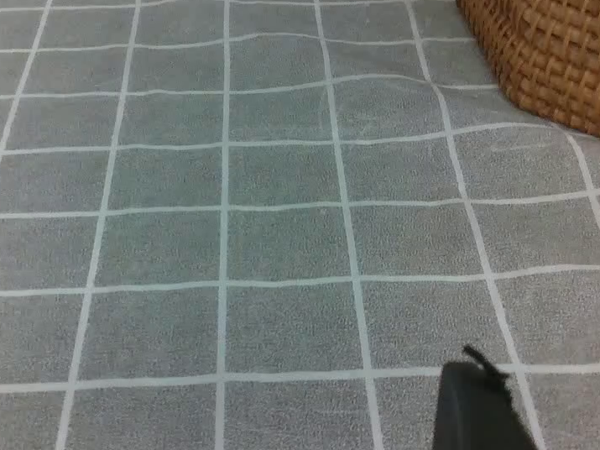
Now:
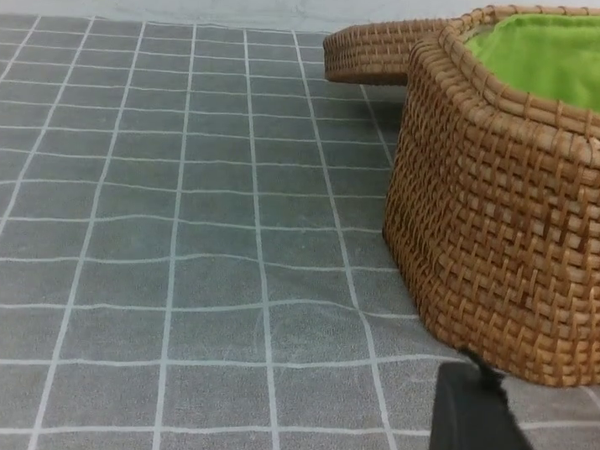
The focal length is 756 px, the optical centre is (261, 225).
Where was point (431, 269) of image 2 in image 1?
[514, 29]
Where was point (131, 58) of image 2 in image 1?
out of view
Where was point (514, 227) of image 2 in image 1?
out of view
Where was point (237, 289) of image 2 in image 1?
[298, 68]
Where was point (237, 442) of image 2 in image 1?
[307, 217]
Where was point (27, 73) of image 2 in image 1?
out of view
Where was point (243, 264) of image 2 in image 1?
[303, 42]
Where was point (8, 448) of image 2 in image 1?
[77, 230]
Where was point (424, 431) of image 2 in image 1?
[503, 199]
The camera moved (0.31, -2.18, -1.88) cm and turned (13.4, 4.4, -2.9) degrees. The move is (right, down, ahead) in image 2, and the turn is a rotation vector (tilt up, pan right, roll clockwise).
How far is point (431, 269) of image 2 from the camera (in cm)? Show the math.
In image 1: (514, 29)
Lens distortion: small
With the camera's turn undone = (514, 29) rotated by (-13.4, -4.4, 2.9) degrees = (449, 223)
Disparity in y = 223 − 269 = -46 px
Pixels from centre = 223 − 225 = -2 px
Depth = (focal length × move down − pixels from centre × move ahead) ÷ disparity = (756 × (-2.18) − (-2) × (-1.88)) ÷ (-46) = (-1648.08 − 3.76) ÷ (-46) = -1651.84 ÷ (-46) = 35.9 cm
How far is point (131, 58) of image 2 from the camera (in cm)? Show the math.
In image 1: out of view, so can't triangulate
Depth ≈ 65.2 cm
